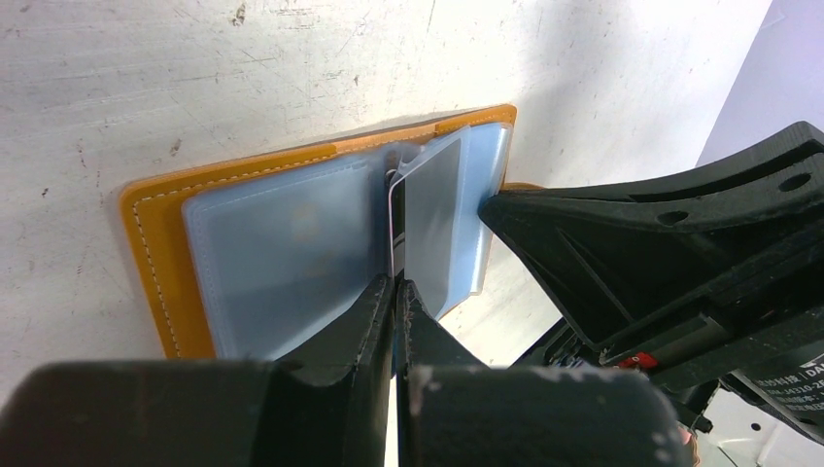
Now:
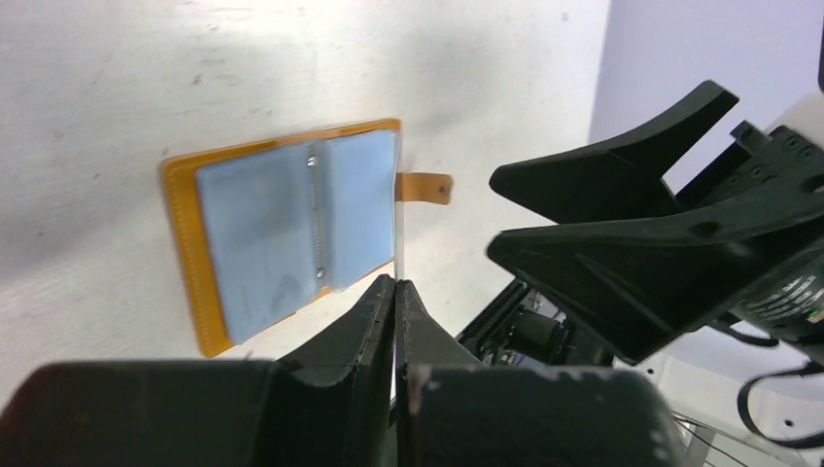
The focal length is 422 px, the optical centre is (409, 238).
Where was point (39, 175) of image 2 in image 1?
out of view
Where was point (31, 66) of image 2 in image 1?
out of view
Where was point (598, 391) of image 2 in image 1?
on the gripper
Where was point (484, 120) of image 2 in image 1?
[614, 105]
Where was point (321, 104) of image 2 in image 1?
[411, 80]
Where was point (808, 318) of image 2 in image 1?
moved
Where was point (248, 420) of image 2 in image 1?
on the gripper
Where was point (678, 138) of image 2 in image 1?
moved
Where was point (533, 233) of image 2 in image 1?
moved
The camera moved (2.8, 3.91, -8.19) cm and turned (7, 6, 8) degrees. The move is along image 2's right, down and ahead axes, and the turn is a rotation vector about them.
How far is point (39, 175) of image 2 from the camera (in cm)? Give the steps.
Match in image 1: out of view, so can't triangulate
Depth: about 14.5 cm
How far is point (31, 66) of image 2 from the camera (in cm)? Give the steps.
Match in image 1: out of view, so can't triangulate
Depth: about 13.6 cm
